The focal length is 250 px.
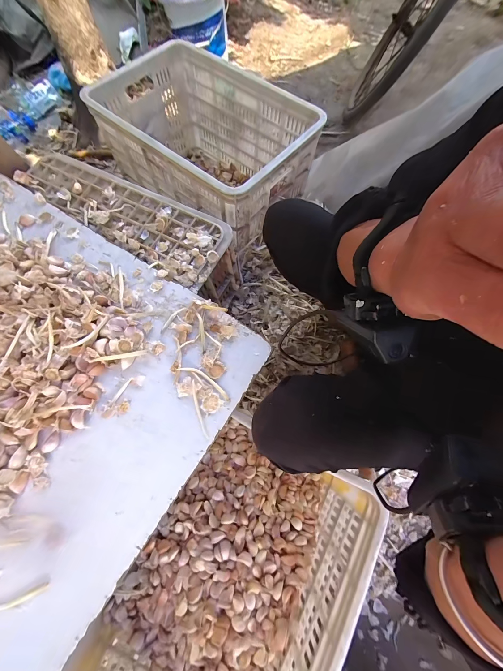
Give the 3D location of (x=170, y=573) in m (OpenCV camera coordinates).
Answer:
(-0.160, 0.470, 0.503)

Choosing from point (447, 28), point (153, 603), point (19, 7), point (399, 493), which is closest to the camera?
point (153, 603)

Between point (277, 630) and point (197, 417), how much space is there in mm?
418

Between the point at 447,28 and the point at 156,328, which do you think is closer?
the point at 156,328

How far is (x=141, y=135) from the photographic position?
55.5 centimetres

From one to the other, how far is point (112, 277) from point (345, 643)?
670mm

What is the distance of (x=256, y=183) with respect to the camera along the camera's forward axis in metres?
0.54

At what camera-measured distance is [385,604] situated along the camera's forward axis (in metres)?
0.61

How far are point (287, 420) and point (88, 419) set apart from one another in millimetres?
302

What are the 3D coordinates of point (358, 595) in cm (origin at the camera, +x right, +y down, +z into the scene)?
(15.8, 38.2, 37.4)

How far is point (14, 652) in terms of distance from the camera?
0.31 metres

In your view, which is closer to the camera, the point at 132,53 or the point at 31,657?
the point at 31,657

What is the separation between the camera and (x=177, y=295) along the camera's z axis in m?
0.45

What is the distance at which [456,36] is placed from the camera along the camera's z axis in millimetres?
1200

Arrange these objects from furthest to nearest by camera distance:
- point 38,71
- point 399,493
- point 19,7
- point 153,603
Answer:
point 38,71
point 19,7
point 399,493
point 153,603

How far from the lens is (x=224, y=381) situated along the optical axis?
1.326 feet

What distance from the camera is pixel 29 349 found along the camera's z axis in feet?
1.24

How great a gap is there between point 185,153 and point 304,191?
18.51 inches

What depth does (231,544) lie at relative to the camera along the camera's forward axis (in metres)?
0.51

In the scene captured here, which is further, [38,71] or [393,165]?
[38,71]

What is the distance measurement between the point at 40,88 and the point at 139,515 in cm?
140.2

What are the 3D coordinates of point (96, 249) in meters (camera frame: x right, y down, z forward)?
(-0.295, -0.164, 0.485)

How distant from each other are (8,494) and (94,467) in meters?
0.11
